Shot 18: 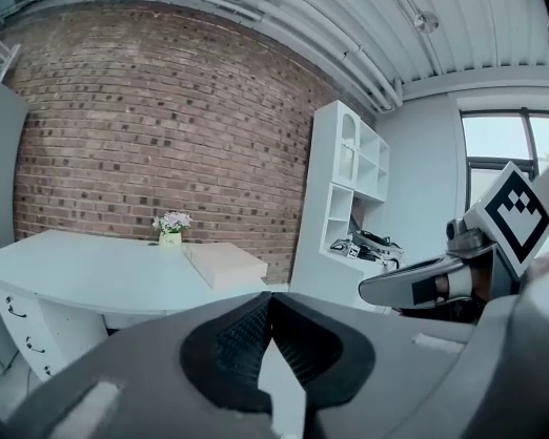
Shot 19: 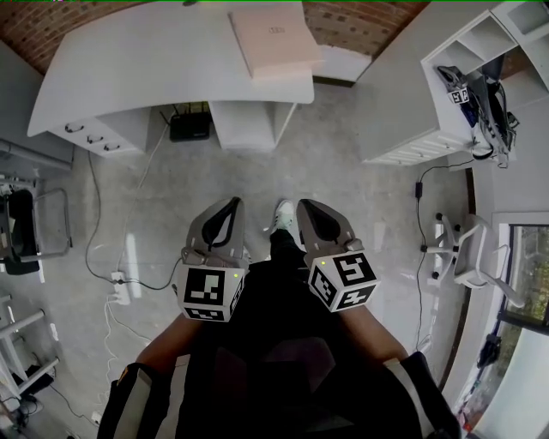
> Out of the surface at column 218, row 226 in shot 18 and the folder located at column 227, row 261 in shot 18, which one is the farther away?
surface at column 218, row 226 in shot 18
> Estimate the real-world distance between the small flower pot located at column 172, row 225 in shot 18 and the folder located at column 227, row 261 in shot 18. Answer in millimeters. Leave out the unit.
382
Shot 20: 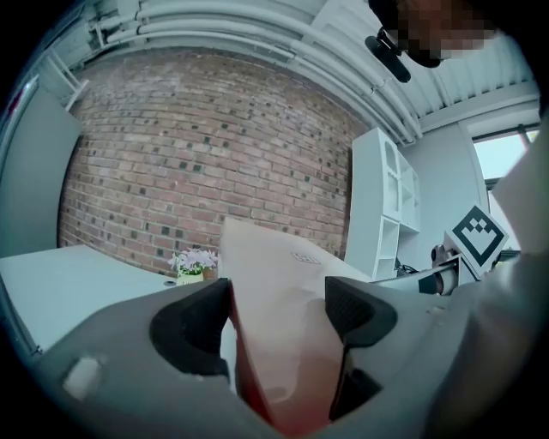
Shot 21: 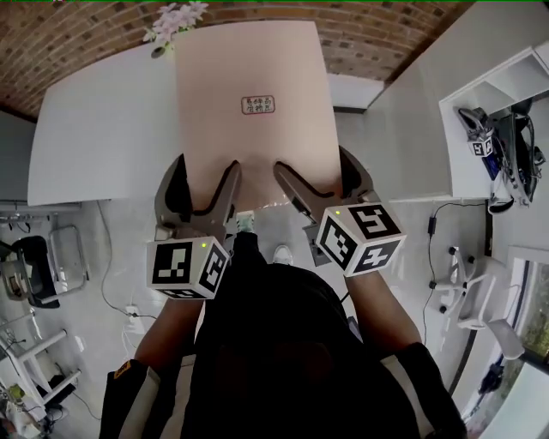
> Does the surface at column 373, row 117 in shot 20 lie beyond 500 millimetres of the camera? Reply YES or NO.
YES
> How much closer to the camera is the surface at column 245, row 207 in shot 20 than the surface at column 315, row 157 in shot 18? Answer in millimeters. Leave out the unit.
493
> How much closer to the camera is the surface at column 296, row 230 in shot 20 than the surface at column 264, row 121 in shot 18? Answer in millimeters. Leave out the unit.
265
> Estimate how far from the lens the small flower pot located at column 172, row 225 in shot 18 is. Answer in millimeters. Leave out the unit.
714
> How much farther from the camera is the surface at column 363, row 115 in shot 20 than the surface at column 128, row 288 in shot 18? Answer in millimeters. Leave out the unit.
776
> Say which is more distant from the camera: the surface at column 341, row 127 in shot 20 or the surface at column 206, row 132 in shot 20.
surface at column 341, row 127 in shot 20
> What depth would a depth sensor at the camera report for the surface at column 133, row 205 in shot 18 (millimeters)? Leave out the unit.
704
